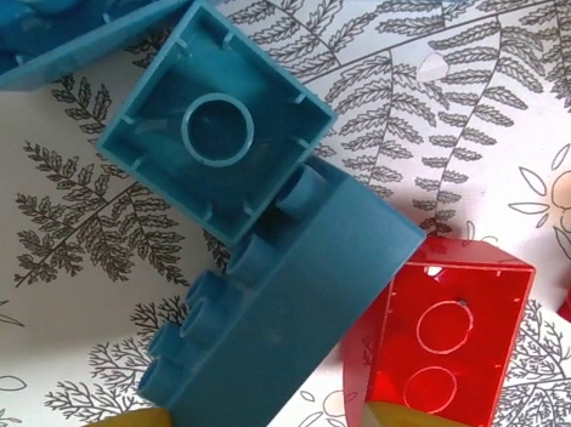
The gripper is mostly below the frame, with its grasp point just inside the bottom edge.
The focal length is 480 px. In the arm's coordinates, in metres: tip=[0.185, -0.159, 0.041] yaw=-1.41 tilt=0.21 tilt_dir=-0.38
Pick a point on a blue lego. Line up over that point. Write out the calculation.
Blue lego: pixel (276, 311)
Spot straight below the gripper: (264, 423)
Error right in the picture ≈ 0.002 m
Error up in the picture ≈ 0.024 m
Picture right, in the arm's axes = (cos(yaw), sin(yaw)) = (cos(-1.41), sin(-1.41)) = (0.160, -0.987)
Picture up, in the arm's axes = (-sin(yaw), cos(yaw)) = (0.987, 0.160)
Move = error right × picture right + error up × picture up = 0.002 × (0.160, -0.987) + 0.024 × (0.987, 0.160) = (0.024, 0.002) m
Goal = tip + move = (0.185, -0.159) + (0.024, 0.002) = (0.209, -0.157) m
Length of the move = √(0.024² + 0.002²) = 0.024 m
Lined up already (within 0.02 m)? 0.024 ≥ 0.02, so no
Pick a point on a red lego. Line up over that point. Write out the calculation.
Red lego: pixel (440, 347)
Spot straight below the gripper: (264, 423)
Error right in the picture ≈ 0.040 m
Error up in the picture ≈ 0.009 m
Picture right, in the arm's axes = (cos(yaw), sin(yaw)) = (cos(-1.41), sin(-1.41)) = (0.160, -0.987)
Picture up, in the arm's axes = (-sin(yaw), cos(yaw)) = (0.987, 0.160)
Move = error right × picture right + error up × picture up = 0.040 × (0.160, -0.987) + 0.009 × (0.987, 0.160) = (0.015, -0.038) m
Goal = tip + move = (0.185, -0.159) + (0.015, -0.038) = (0.200, -0.197) m
Length of the move = √(0.015² + (-0.038)²) = 0.041 m
Lined up already (within 0.02 m)? 0.041 ≥ 0.02, so no
